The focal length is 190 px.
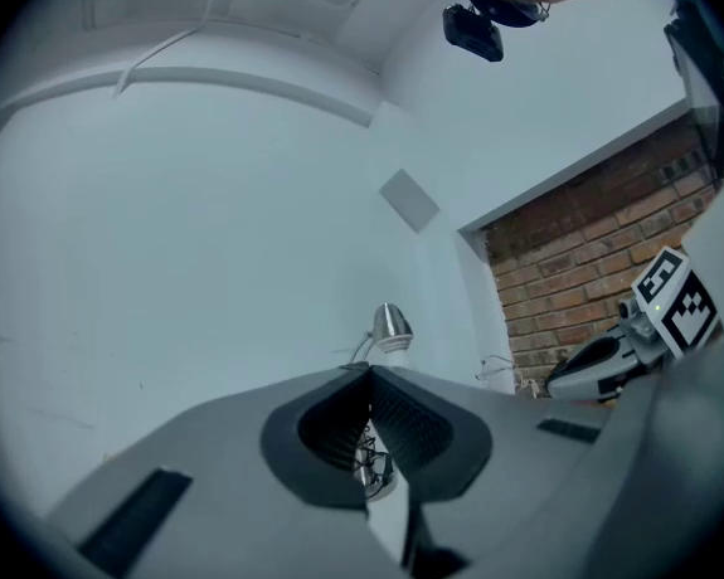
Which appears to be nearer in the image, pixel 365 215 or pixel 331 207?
pixel 331 207

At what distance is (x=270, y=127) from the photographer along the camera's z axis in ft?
1.68

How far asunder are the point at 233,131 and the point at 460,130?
82.7 centimetres

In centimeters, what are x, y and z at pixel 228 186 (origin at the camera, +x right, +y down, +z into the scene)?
(-36.2, -27.0, 41.1)

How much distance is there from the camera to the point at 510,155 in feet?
1.36

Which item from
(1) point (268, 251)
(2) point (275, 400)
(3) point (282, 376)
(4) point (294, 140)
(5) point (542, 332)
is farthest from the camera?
(4) point (294, 140)

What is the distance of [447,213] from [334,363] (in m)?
0.61

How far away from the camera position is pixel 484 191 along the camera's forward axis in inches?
20.14

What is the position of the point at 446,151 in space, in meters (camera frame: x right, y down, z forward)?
(0.339, -0.554, 0.614)

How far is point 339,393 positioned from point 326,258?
46.4cm

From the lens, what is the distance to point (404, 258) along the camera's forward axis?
659mm

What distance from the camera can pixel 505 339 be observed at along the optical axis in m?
0.58

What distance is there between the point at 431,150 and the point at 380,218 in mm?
419

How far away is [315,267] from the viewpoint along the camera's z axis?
489 mm

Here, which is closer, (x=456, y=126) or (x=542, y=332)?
(x=542, y=332)

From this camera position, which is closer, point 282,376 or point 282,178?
point 282,376

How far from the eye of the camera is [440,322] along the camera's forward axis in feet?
2.05

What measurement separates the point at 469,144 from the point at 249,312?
879 mm

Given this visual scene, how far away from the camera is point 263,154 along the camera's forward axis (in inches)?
18.96

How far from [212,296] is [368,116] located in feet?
3.40

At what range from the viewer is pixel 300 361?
0.41 m

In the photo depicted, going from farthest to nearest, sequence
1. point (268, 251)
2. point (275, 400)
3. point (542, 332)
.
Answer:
point (542, 332) → point (268, 251) → point (275, 400)

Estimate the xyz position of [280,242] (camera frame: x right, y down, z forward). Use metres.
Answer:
(-0.210, -0.119, 0.456)
